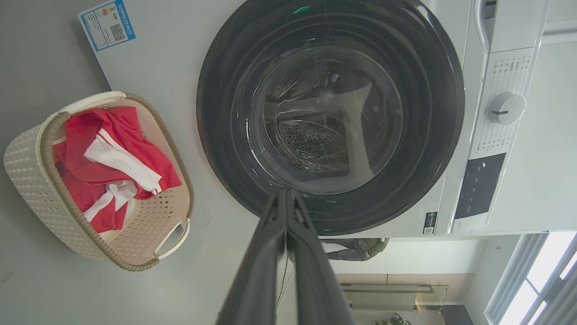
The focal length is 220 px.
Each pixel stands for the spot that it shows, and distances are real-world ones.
Length of the straight line joining the point at column 335, row 194 and the point at column 402, row 73? That's roughly 21.7 centimetres.
Length of the straight line joining the point at column 514, row 20 and the point at column 51, row 257? That's roughly 73.2 centimetres.
Length of the straight line joining the point at column 66, row 166 and the point at column 488, row 155? That's roughly 61.4 centimetres.
What is the depth value of the point at column 335, row 194? It's 39.9 centimetres away.
Ranking the point at column 51, row 257 and the point at column 504, row 225 by distance from the camera, which comes out farther? Farther: the point at column 504, row 225
I want to know how far the point at column 514, row 20 is from the camera. It's roughly 24.3 centimetres from the lens.
please estimate depth for the point at column 66, row 166 28.3 centimetres from the camera.
Looking at this photo, what's the depth of the point at column 402, row 73? Roughly 30.3 centimetres.
